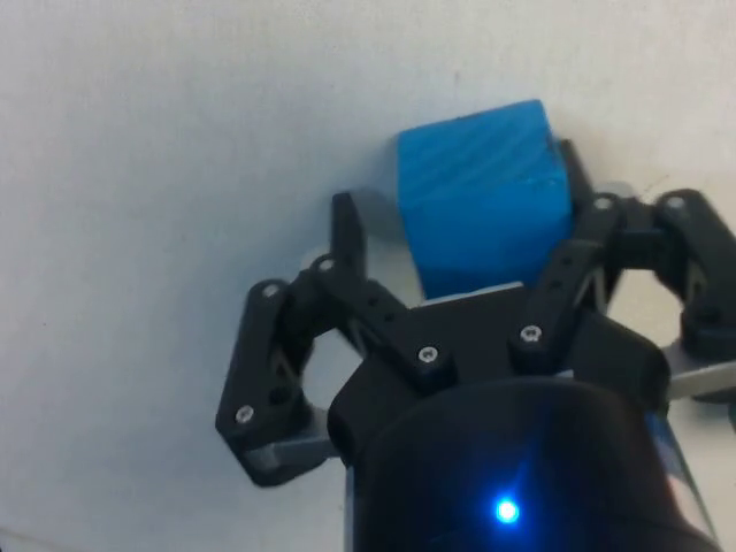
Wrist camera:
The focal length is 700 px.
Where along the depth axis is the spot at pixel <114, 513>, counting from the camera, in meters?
~0.409 m

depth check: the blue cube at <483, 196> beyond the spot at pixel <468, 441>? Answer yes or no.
Yes

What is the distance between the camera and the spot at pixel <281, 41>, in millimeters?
~231 mm

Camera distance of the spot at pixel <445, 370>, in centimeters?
~14.0 cm

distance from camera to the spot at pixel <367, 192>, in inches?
~10.4 in

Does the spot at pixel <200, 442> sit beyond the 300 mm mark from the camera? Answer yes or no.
Yes

